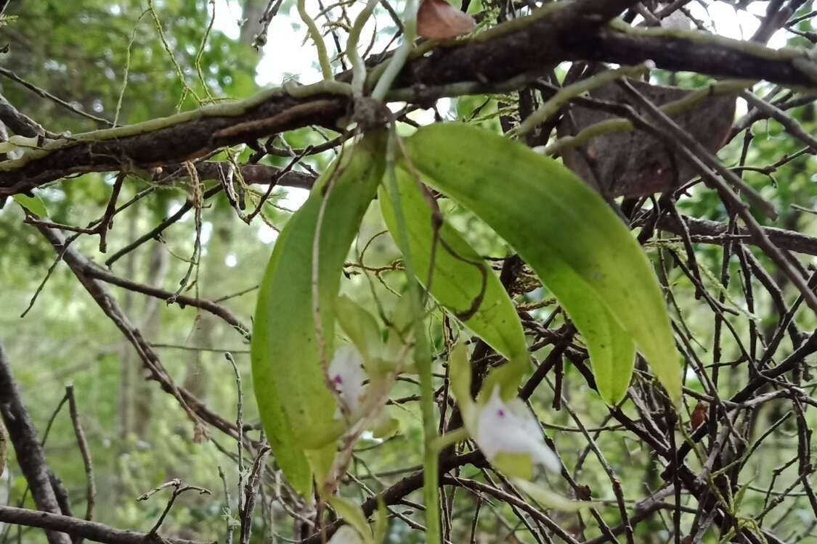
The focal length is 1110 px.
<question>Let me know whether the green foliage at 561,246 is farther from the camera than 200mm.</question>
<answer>Yep.</answer>
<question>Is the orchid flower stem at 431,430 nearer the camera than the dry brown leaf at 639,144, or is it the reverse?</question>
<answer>The orchid flower stem.</answer>
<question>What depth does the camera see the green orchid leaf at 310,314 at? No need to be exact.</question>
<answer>268mm.</answer>
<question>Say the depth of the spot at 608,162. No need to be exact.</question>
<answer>288mm.</answer>
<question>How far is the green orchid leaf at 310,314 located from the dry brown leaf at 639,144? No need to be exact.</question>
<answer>96mm.</answer>
